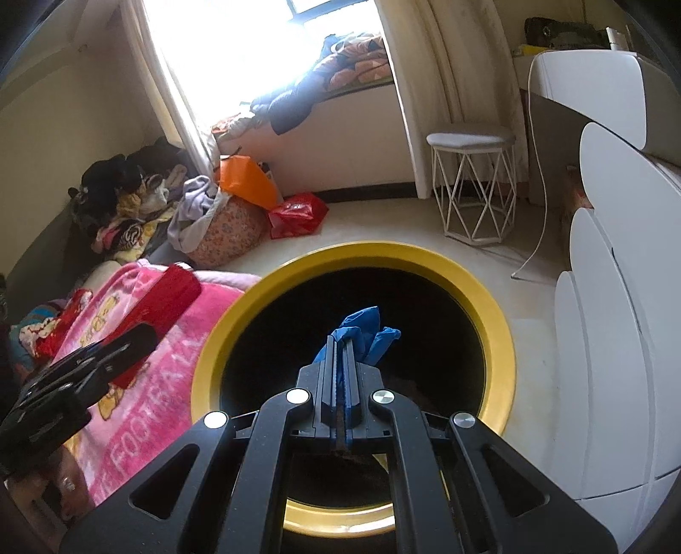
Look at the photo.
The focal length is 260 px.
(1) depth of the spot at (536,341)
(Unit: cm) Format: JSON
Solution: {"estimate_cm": 58.9}
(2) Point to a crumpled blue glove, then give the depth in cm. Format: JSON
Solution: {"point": [366, 330], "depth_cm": 14.2}
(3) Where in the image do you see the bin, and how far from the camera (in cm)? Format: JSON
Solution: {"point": [498, 324], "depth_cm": 16.4}
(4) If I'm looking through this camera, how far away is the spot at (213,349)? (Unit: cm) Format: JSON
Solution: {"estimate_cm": 22.7}
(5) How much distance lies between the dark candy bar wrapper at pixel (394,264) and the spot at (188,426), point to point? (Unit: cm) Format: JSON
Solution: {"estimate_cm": null}
